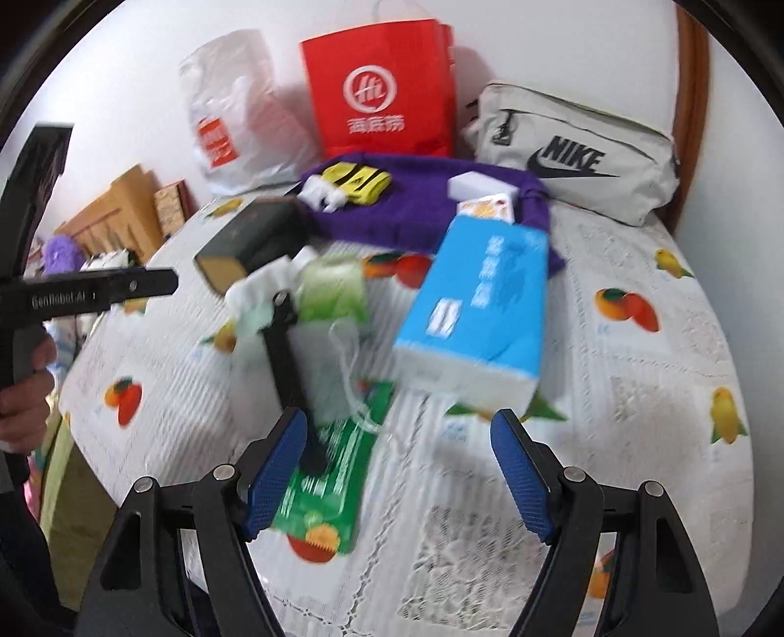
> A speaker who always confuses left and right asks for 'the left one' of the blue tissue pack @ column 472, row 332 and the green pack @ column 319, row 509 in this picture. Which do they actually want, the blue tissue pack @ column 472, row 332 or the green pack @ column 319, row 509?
the blue tissue pack
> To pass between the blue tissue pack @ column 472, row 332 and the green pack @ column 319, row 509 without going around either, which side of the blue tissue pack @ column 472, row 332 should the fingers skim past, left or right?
left
